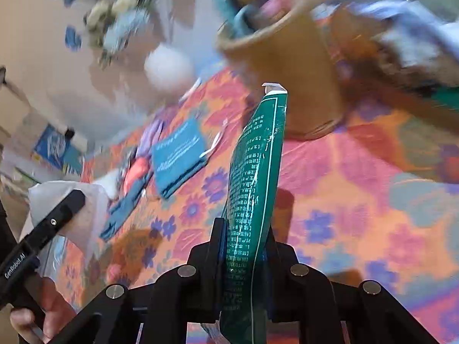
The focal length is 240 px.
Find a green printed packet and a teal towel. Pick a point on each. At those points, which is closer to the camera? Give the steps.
Green printed packet: pixel (239, 332), depth ≈ 7.7 cm
Teal towel: pixel (177, 158), depth ≈ 34.2 cm
Depths: 7.7 < 34.2
Closer to the camera: green printed packet
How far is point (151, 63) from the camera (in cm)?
40.2
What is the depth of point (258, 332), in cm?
7.7
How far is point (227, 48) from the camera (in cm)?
16.6
